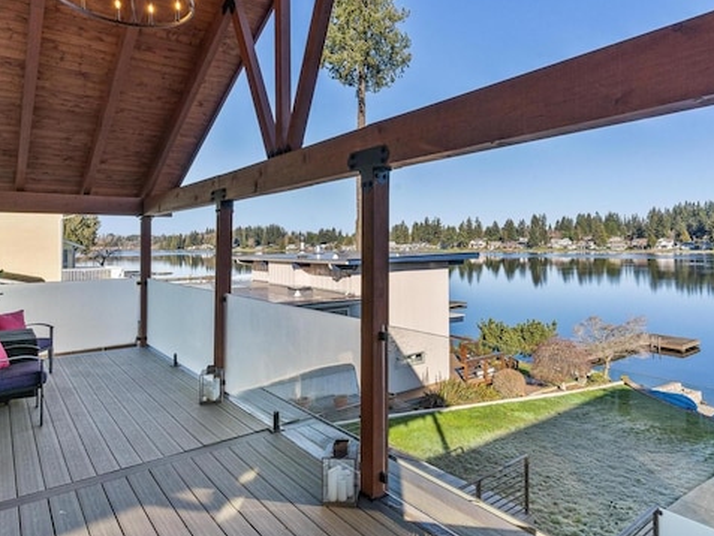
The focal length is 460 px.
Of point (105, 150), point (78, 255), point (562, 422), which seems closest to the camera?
point (562, 422)

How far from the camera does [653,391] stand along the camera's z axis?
284 cm

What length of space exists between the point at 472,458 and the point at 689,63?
277 centimetres

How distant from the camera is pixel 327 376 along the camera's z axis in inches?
156

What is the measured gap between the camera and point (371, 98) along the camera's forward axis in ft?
27.7

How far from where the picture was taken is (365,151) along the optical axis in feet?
10.4

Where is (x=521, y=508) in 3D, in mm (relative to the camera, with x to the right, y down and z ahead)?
(1047, 1518, 2827)

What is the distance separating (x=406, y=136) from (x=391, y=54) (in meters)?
5.95

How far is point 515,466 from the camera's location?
3147 mm

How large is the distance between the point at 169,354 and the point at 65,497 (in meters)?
4.24

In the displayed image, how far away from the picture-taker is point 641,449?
2818mm

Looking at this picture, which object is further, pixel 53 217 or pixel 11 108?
pixel 53 217

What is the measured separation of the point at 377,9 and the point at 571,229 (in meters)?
5.29

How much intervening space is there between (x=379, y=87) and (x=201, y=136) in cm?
324

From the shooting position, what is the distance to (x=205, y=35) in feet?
19.3

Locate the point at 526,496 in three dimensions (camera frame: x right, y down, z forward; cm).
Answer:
(111, 148, 291)

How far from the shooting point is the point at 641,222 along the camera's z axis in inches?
144

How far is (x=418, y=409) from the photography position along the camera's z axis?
11.8 ft

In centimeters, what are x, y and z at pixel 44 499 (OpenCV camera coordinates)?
(-212, 158, 334)

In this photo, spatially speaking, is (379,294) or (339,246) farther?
(339,246)

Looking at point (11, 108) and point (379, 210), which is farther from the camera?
point (11, 108)

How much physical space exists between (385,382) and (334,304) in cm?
159

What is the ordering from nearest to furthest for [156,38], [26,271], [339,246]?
[156,38], [339,246], [26,271]
